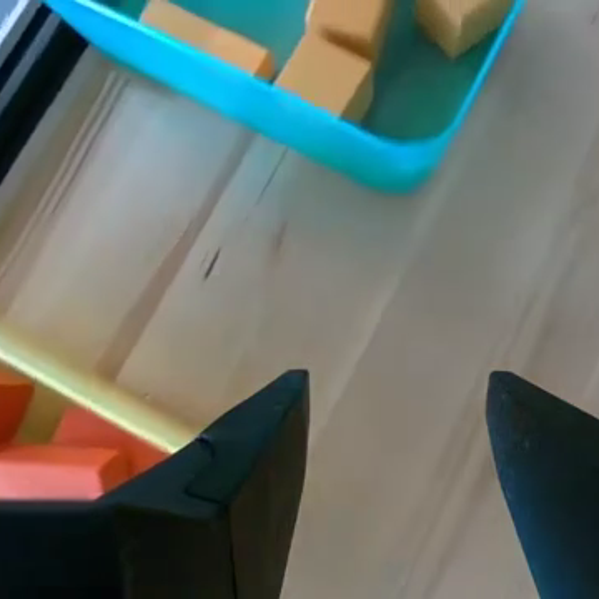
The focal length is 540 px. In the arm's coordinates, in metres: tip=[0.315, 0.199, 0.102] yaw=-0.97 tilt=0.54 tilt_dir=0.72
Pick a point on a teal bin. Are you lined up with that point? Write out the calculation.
Teal bin: at (390, 150)
Where the gripper would land: (404, 402)
Offset right in the image ≈ -0.004 m
Offset up in the image ≈ 0.078 m
Image right, in the arm's axes = (cos(yaw), sin(yaw)) = (cos(-0.97), sin(-0.97)) = (0.565, -0.825)
Image up, in the arm's axes = (-sin(yaw), cos(yaw)) = (0.825, 0.565)
Move = offset right · image right + offset up · image up = -0.004 · (0.565, -0.825) + 0.078 · (0.825, 0.565) = (0.062, 0.047) m
Goal = tip + move = (0.315, 0.199) + (0.062, 0.047) = (0.377, 0.246) m
Distance to move = √(0.062² + 0.047²) = 0.078 m
Lined up (within 0.02 m)? 0.078 ≥ 0.02, so no
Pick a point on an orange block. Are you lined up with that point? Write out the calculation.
Orange block: at (27, 471)
Where the gripper would land: (404, 402)
Offset right in the image ≈ -0.139 m
Offset up in the image ≈ -0.026 m
Image right, in the arm's axes = (cos(yaw), sin(yaw)) = (cos(-0.97), sin(-0.97)) = (0.565, -0.825)
Image up, in the arm's axes = (-sin(yaw), cos(yaw)) = (0.825, 0.565)
Move = offset right · image right + offset up · image up = -0.139 · (0.565, -0.825) + (-0.026) · (0.825, 0.565) = (-0.100, 0.100) m
Goal = tip + move = (0.315, 0.199) + (-0.100, 0.100) = (0.215, 0.299) m
Distance to move = √((-0.100)² + 0.100²) = 0.141 m
Lined up (within 0.02 m)? 0.141 ≥ 0.02, so no
